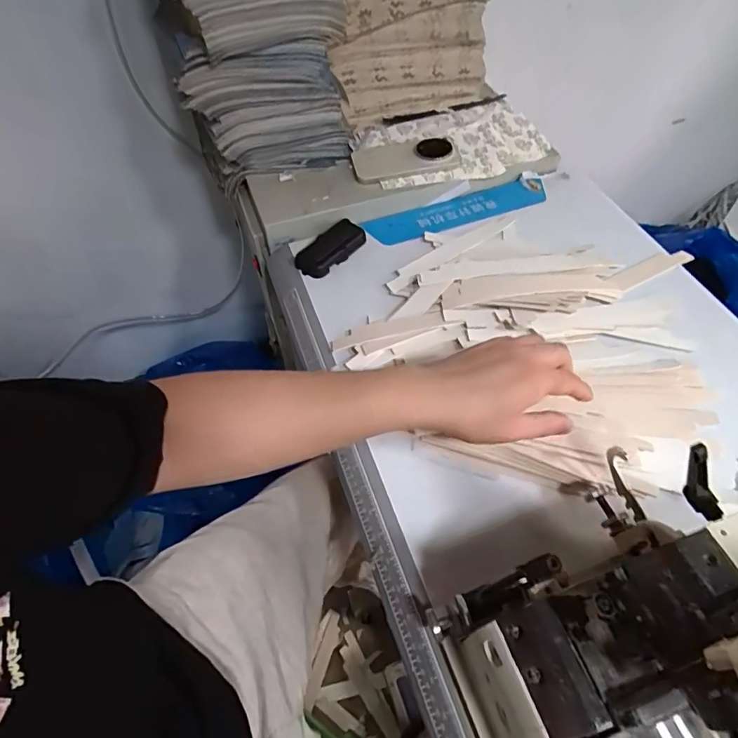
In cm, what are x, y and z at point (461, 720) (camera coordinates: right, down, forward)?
(7.4, 28.0, 38.7)

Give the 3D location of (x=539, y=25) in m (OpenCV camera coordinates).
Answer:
(0.313, -0.628, 0.888)

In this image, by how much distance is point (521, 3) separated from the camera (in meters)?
0.802

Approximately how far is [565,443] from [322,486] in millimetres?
320

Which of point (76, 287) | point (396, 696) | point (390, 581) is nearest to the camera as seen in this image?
point (390, 581)

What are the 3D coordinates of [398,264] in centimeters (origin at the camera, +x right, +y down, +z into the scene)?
(4.0, -14.3, 66.4)

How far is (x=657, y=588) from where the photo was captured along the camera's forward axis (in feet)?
1.024

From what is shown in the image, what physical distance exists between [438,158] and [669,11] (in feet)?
2.566

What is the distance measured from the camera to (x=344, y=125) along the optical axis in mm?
746

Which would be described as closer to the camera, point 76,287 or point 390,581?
point 390,581

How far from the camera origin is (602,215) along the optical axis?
68.7 cm

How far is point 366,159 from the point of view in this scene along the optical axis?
0.747m

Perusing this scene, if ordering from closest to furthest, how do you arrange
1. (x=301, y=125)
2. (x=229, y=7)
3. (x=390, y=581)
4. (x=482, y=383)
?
(x=482, y=383)
(x=390, y=581)
(x=229, y=7)
(x=301, y=125)

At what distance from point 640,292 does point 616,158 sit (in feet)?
3.170

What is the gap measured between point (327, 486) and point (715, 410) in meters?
0.463

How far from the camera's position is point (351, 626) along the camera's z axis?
104.6 centimetres

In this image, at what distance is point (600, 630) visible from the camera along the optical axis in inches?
11.57

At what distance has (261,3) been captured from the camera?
22.28 inches

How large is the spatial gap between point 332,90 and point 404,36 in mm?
159

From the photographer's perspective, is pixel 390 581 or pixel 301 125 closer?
pixel 390 581

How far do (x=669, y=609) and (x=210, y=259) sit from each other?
1.046 meters

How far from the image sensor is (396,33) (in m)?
0.712
